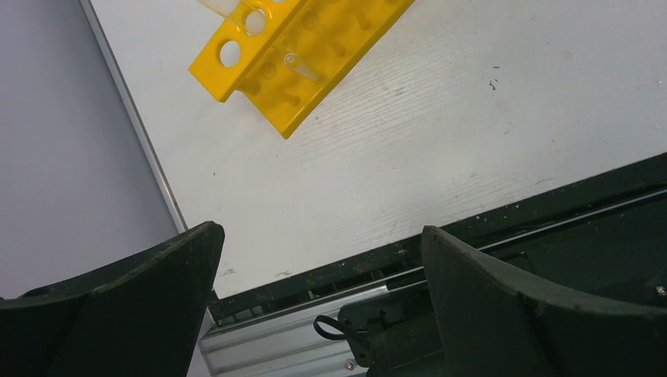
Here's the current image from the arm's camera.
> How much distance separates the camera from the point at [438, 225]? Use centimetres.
33.8 cm
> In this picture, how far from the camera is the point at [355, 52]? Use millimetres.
321 mm
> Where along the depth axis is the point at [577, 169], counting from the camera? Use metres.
0.300 m
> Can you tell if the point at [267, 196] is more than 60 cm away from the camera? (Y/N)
N
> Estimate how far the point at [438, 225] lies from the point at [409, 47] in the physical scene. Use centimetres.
17.3 cm
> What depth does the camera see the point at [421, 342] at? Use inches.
8.9 in
